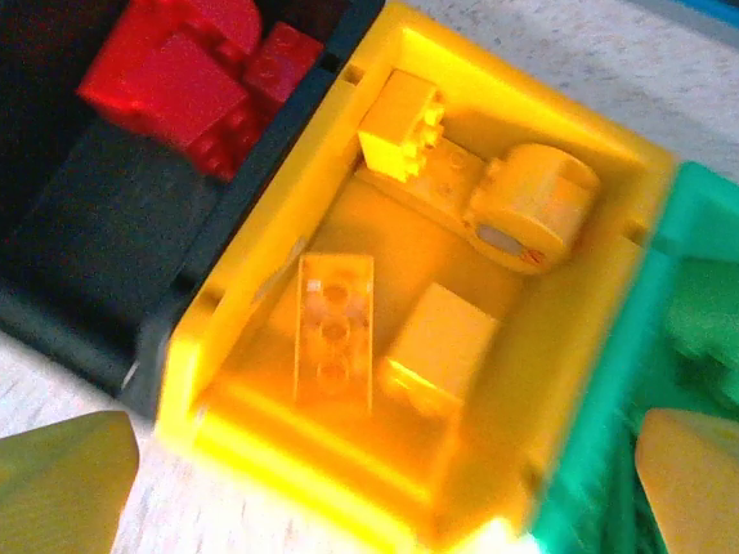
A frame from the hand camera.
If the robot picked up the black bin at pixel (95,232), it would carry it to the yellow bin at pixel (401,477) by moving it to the right in the frame.
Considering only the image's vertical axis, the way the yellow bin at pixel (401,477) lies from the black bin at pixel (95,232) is down.
